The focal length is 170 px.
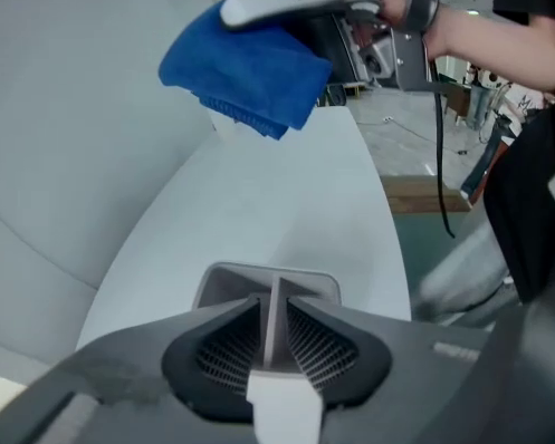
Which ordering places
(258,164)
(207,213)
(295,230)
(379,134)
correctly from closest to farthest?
(295,230)
(207,213)
(258,164)
(379,134)

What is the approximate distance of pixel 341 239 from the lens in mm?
250

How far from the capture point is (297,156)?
1.347 ft

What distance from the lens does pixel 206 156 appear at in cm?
57.5

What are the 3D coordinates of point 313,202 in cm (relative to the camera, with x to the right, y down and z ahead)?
(6.6, -3.6, 30.7)

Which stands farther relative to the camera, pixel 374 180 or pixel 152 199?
pixel 152 199

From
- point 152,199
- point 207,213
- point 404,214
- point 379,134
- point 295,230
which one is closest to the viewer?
point 295,230

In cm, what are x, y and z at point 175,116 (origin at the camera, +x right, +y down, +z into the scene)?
(-47.6, -49.7, 63.4)

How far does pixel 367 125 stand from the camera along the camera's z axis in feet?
5.967

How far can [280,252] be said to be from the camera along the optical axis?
0.265 metres

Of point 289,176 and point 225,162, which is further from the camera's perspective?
point 225,162

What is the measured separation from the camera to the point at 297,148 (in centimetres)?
43.3

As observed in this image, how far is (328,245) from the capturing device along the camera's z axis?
249mm

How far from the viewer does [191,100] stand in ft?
2.325

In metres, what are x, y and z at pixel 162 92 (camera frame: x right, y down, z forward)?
(-0.504, -0.573, 0.533)

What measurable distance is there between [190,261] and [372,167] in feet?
1.361

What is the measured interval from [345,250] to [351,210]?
0.076 metres

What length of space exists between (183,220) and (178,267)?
0.422 feet

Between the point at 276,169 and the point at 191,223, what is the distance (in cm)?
24.2

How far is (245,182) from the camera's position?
1.320 ft

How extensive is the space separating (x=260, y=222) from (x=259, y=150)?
28.3 centimetres

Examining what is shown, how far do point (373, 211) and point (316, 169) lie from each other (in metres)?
0.160

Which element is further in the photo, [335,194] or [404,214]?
[404,214]
